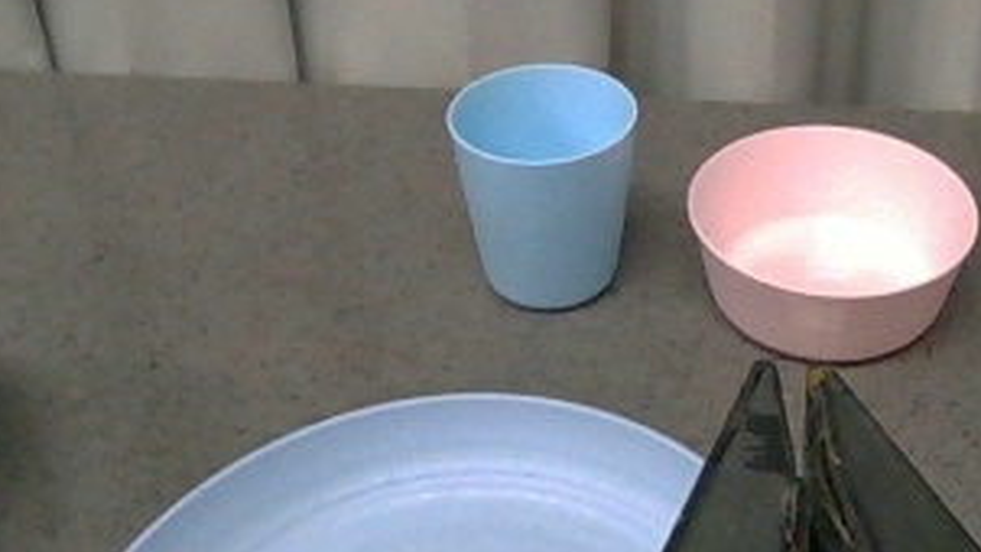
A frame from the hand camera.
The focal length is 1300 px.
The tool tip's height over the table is 11.3 in.
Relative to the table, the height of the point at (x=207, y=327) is 0.0 in.
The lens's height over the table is 14.1 in.
